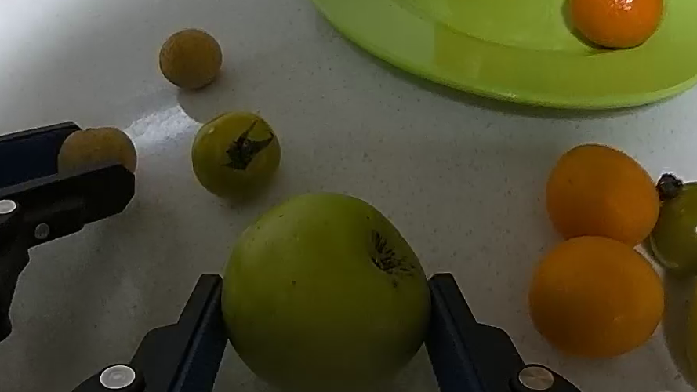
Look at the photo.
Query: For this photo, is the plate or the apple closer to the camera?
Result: The apple
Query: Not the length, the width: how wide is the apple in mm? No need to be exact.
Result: 45 millimetres
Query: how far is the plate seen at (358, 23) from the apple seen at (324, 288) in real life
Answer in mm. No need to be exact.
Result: 124 millimetres
